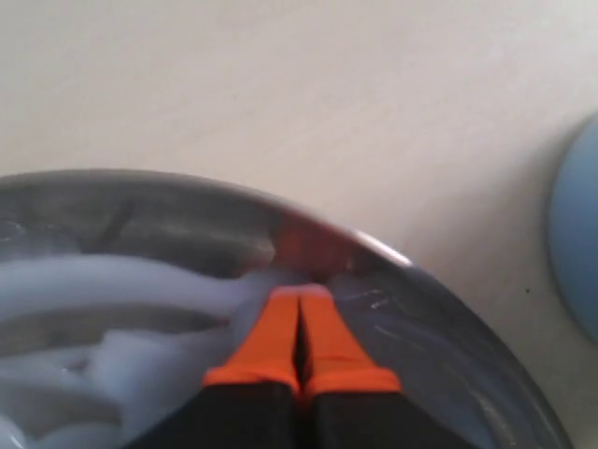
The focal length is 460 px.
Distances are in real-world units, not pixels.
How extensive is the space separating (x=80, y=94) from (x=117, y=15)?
2.2 centimetres

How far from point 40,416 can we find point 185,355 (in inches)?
1.50

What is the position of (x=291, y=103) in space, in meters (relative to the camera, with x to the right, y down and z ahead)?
(-0.002, -0.027, 0.124)

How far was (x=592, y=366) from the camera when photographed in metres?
0.133

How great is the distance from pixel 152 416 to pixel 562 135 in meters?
0.135

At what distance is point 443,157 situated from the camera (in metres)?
0.128

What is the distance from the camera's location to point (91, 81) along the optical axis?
0.389 feet

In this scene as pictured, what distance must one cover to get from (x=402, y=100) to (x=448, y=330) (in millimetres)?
64

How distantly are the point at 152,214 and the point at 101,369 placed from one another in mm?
41

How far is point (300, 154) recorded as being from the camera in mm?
124

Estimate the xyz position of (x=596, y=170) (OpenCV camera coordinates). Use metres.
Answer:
(0.076, -0.008, 0.118)

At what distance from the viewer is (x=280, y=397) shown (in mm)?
72

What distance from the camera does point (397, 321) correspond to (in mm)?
125

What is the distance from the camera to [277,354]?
0.085 metres

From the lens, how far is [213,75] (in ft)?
0.400

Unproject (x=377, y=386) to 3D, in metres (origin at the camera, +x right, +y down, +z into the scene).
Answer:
(0.013, 0.031, 0.077)

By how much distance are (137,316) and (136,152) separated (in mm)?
42

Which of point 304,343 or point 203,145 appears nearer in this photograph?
point 304,343

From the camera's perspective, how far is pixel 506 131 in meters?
0.130
